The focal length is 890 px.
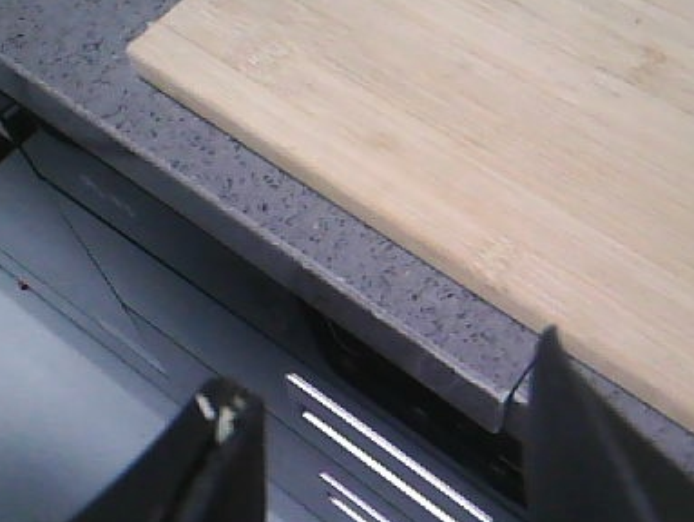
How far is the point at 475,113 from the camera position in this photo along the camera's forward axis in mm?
355

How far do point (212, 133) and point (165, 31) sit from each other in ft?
0.168

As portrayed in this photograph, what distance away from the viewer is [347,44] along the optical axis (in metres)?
0.376

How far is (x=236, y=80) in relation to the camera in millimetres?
371

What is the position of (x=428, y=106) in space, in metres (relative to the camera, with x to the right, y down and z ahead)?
(0.033, -0.063, 0.359)

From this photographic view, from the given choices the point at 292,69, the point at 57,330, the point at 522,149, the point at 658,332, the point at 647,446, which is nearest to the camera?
the point at 647,446

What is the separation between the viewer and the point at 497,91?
359 mm

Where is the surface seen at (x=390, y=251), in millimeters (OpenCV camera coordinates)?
(17, -4, 346)

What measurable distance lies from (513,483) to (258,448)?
30.1 centimetres

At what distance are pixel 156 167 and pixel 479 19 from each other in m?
0.152

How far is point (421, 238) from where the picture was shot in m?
0.333

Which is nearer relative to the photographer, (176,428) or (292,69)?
(176,428)

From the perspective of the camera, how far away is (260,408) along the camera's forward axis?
11.6 cm

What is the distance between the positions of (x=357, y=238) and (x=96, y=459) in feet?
3.028

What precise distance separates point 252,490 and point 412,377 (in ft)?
0.891

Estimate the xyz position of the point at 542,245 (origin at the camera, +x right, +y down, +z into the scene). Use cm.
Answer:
(7.2, -0.6, 32.6)

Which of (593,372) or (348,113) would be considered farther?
(348,113)

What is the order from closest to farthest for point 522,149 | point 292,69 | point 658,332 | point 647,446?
point 647,446
point 658,332
point 522,149
point 292,69

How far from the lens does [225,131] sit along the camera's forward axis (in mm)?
376

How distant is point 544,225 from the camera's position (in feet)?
1.082

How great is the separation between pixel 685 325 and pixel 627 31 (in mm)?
135

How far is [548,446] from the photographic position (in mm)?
102
